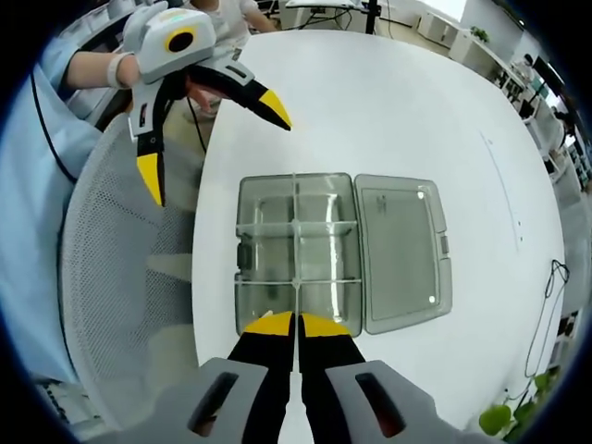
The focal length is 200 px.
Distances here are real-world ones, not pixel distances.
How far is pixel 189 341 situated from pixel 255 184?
24.0 cm

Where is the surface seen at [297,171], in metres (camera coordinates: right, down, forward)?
(0.001, -0.070, 0.244)

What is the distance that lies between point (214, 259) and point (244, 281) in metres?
0.073

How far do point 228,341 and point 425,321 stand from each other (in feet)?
0.738

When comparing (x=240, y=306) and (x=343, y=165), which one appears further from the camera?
(x=343, y=165)

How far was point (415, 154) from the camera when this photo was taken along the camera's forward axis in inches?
9.59

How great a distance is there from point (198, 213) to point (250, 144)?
122 millimetres

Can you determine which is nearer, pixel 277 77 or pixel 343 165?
pixel 343 165

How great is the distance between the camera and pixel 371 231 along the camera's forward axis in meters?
0.189

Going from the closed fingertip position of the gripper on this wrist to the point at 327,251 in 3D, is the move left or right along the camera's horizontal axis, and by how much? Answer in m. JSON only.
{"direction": "right", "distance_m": 0.030}

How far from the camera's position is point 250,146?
26.0 centimetres

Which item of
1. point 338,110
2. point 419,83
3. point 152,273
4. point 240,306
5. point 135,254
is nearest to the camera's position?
point 240,306

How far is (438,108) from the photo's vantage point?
0.272m

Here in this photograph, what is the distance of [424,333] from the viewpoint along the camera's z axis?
7.09 inches

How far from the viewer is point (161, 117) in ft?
0.417

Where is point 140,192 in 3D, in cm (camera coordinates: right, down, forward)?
(-20.8, -4.4, 19.5)

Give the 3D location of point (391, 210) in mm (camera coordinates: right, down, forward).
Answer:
(104, -17, 196)

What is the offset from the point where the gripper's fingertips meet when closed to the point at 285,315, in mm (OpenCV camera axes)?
(-11, -11, -23)

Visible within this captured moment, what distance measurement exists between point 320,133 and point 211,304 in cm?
27.2

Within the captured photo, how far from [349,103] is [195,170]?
271mm

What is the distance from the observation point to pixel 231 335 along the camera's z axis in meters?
0.197

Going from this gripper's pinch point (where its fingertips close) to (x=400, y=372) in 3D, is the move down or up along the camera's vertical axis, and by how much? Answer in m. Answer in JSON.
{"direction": "down", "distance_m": 0.123}

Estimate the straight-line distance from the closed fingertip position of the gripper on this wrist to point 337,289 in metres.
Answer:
0.087

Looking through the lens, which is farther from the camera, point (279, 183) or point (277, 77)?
point (277, 77)

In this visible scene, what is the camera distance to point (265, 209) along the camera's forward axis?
9.15 inches

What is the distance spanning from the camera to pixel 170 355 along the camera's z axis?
0.182 m

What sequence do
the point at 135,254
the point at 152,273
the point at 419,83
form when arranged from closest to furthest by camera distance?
the point at 135,254, the point at 152,273, the point at 419,83
